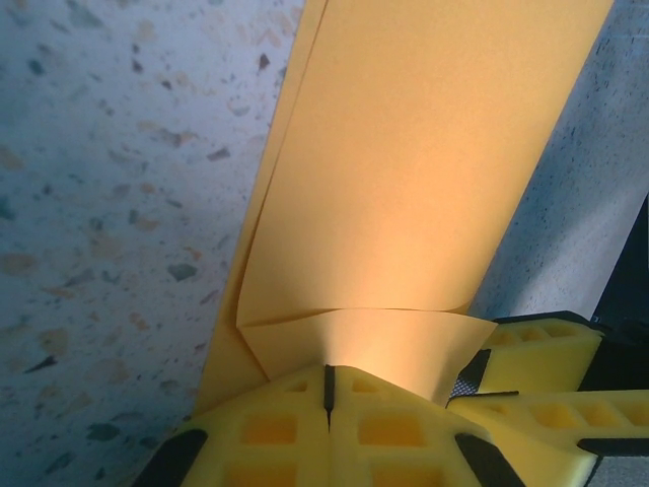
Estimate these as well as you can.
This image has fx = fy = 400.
1. How much distance separates the camera from the point at (601,29) in cm? Digits only.
14.5
2. Give the 3D distance separating the paper at pixel (426,151) and the point at (560,117). [cm] Digits only.
9.2
3. How far away from the viewer does the paper at pixel (426,151) sit in cm? Digits only.
8.9
4. Check whether the distance from the camera to the point at (425,437) is below 10 cm.
yes
5. How far off is the point at (369,20) from whoever took this picture in cm? Digits only.
6.4
6. Need the farther of the point at (283,320) and the point at (560,117) from the camera.
point at (560,117)
7. Please compute the straight-line distance between the point at (601,29) and the point at (153,225). [cm] Digits only.
17.4
